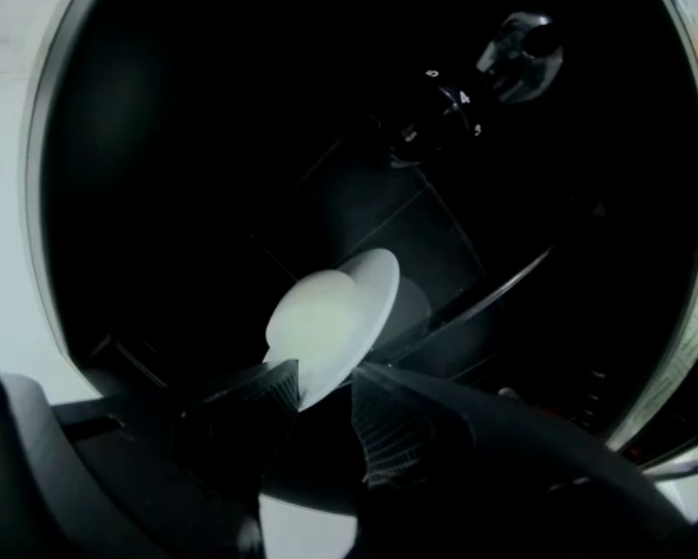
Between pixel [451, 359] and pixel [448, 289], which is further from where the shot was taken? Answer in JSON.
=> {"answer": "pixel [451, 359]"}
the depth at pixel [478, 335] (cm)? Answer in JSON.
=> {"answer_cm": 41}
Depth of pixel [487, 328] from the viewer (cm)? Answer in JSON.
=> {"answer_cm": 40}
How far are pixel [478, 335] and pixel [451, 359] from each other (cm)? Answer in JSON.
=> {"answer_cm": 8}
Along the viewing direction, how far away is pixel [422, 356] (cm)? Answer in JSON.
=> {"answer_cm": 44}
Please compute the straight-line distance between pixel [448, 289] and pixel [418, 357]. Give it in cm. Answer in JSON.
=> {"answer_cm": 18}
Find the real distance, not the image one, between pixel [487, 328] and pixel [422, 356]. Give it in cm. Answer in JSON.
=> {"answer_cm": 15}
